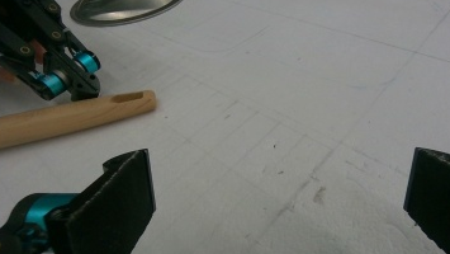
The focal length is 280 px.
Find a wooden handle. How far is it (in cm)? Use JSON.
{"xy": [17, 128], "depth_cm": 17.4}
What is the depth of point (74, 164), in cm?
17.1
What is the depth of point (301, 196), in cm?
14.4
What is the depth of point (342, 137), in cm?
16.8
